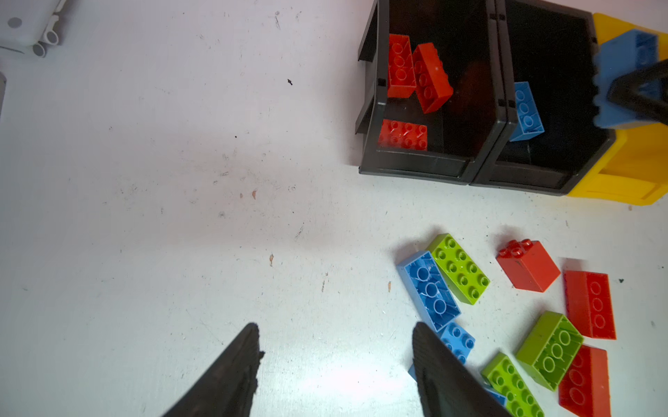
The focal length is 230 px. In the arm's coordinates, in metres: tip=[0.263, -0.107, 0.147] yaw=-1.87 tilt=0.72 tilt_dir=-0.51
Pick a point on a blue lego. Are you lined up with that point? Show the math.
Blue lego: pixel (428, 289)
Going straight down, the gripper lands at: (307, 297)
Offset right in the picture ≈ 0.119 m
Offset up in the picture ≈ 0.004 m
Picture right, in the arm's axes = (cos(yaw), sin(yaw)) = (cos(-1.87), sin(-1.87)) = (-0.295, -0.956)
Picture up, in the arm's axes = (-sin(yaw), cos(yaw)) = (0.956, -0.295)
Move = offset right × picture right + offset up × picture up = 0.119 × (-0.295, -0.956) + 0.004 × (0.956, -0.295) = (-0.031, -0.115) m
New position = tip + move = (0.263, -0.107) + (-0.031, -0.115) = (0.232, -0.222) m
Distance to move = √((-0.031)² + (-0.115)²) = 0.119 m
Lined up (within 0.02 m)? 0.119 ≥ 0.02, so no
